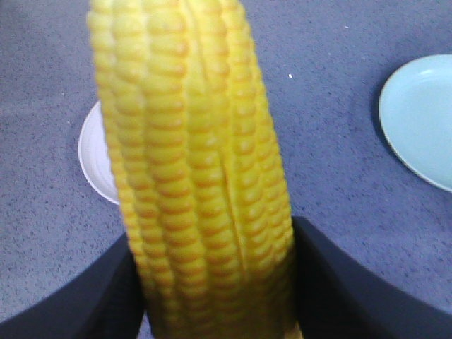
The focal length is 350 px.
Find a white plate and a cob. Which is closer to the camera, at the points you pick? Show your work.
White plate: at (93, 155), depth ≈ 44.3 cm
Cob: at (193, 150), depth ≈ 8.1 cm
Comparison: 8.1 < 44.3
Answer: cob
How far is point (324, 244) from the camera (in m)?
0.09
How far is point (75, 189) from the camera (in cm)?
44.2
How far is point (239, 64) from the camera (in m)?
0.08
